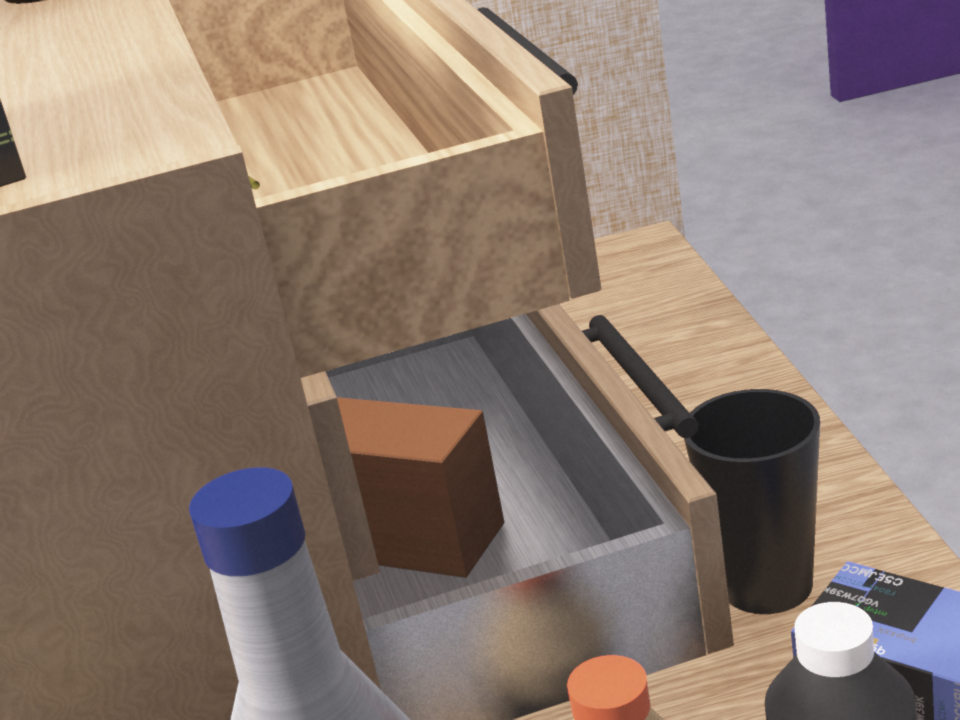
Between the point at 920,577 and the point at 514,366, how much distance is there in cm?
24.5

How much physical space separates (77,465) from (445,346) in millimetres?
430

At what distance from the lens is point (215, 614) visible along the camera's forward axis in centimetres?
56.7

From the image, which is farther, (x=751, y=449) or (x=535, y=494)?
(x=751, y=449)

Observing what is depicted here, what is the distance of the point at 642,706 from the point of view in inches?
22.89

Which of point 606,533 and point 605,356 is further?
point 605,356

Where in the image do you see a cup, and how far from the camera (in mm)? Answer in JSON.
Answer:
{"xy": [762, 492], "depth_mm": 780}

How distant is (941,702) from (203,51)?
49.1 cm

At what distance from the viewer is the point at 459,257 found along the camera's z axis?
548mm

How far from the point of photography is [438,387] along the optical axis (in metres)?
0.896

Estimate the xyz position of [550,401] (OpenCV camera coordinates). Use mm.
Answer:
(35, 21, 781)

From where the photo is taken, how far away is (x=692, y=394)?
1.037m

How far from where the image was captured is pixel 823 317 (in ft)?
8.986

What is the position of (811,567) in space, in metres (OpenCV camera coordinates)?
(0.176, 0.110, 0.827)

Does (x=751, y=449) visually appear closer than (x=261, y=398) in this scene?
No

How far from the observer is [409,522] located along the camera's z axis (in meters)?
0.727

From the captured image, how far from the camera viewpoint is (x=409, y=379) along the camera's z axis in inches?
35.83

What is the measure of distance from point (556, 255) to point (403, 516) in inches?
8.29
